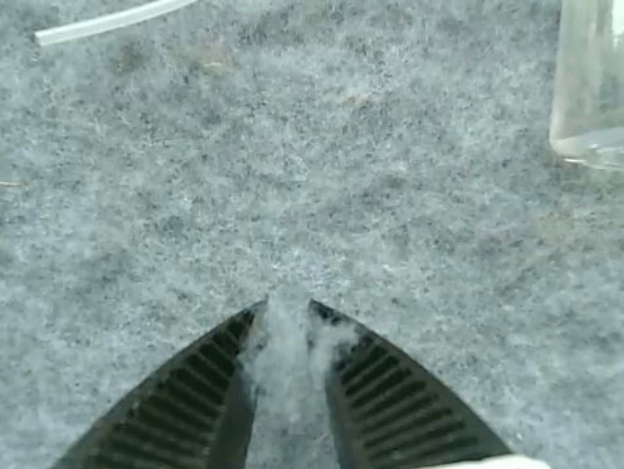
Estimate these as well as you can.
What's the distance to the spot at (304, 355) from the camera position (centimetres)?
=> About 13.2 cm from the camera.
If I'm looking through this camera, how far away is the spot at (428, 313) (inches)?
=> Around 5.4 in.
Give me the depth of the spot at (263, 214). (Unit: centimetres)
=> It's roughly 14.0 cm from the lens.
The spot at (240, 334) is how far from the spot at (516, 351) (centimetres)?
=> I get 6.4 cm.
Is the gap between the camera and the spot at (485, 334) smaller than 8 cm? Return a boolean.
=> False
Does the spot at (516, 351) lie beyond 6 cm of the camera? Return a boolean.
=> True
